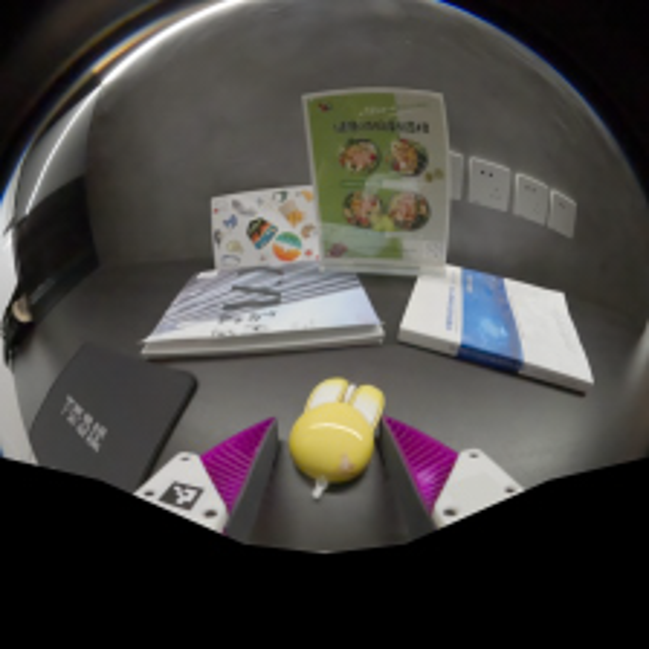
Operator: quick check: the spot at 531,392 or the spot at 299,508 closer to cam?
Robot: The spot at 299,508
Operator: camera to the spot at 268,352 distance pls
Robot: About 280 millimetres
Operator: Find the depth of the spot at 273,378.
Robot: About 249 millimetres
